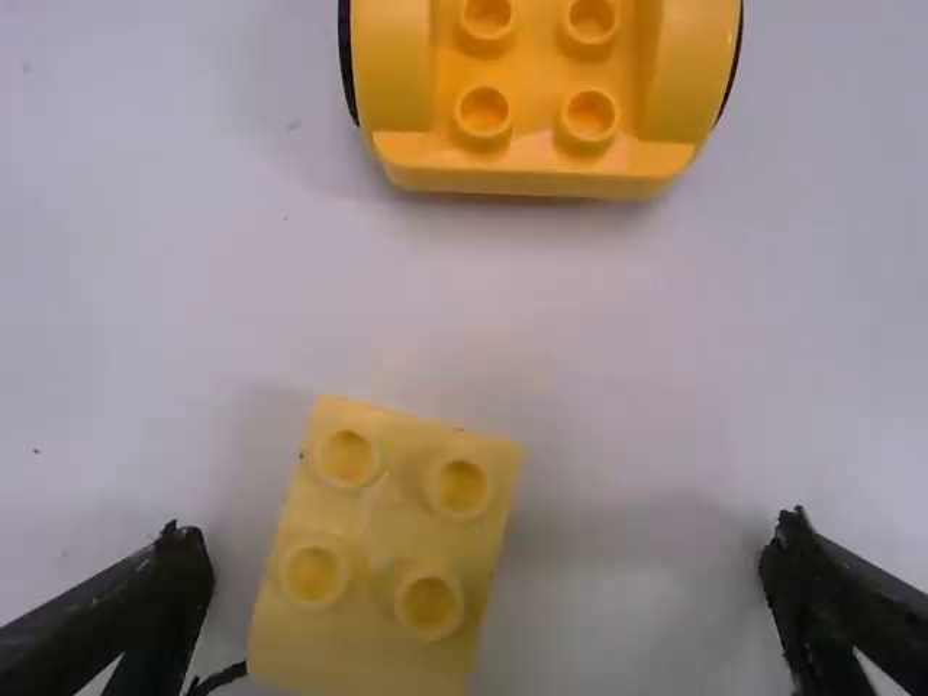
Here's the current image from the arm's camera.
Left or right: where is the yellow block near [393, 553] relative to the jaws?
Answer:
left
